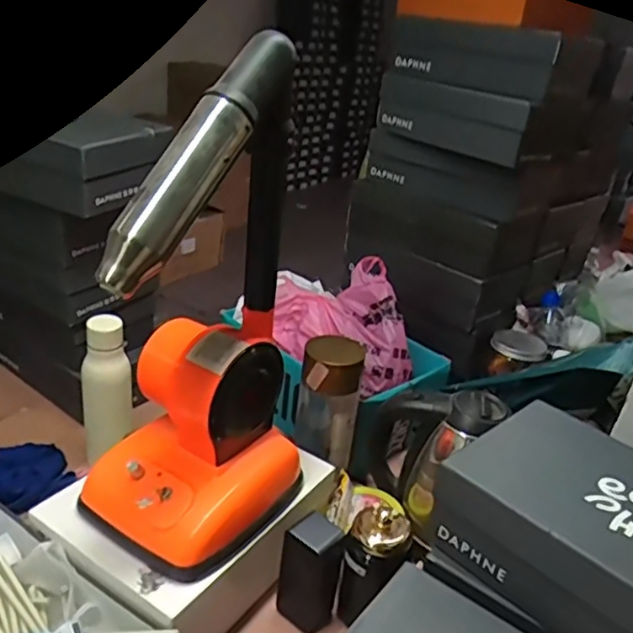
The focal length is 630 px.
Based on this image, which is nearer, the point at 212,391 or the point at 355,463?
the point at 212,391

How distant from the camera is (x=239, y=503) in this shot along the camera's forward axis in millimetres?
696

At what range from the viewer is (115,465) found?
0.70 metres

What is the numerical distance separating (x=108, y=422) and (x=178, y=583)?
34.9cm

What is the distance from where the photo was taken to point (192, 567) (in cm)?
64.9

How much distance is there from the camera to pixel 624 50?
3.511 ft

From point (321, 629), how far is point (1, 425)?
0.59 m

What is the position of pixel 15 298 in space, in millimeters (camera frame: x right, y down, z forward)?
(-480, -29, 1013)

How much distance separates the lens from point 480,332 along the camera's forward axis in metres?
1.08

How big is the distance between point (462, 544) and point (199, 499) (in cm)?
27.0

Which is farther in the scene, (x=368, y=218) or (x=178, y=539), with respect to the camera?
(x=368, y=218)

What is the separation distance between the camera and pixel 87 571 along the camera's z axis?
0.66m

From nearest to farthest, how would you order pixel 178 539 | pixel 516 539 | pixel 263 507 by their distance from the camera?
pixel 516 539
pixel 178 539
pixel 263 507

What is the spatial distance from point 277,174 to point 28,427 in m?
0.64

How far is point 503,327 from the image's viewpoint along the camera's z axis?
1127 millimetres

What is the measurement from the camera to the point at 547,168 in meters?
1.10

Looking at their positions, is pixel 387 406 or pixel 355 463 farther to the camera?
pixel 355 463

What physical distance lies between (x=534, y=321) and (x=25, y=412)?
0.89m

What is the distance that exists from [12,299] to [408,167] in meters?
0.69

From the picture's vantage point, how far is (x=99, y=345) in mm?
856

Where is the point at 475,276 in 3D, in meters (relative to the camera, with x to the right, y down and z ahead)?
(0.257, -0.065, 1.027)

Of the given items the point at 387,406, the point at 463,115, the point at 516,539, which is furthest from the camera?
the point at 463,115

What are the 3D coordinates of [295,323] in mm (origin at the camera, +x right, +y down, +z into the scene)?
(-34, 12, 1036)
